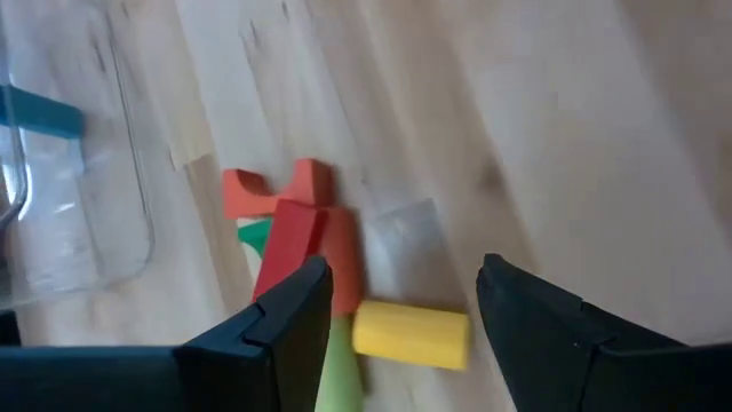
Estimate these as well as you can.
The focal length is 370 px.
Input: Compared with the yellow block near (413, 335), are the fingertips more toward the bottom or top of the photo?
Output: Top
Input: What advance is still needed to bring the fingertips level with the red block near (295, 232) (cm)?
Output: Roughly 8.4 cm
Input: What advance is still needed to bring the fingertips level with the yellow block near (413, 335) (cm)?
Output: Roughly 6.4 cm
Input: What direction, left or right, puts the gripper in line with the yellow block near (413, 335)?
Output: Right
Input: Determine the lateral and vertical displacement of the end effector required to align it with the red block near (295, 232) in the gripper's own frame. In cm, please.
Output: 5.0 cm to the left; 2.3 cm down
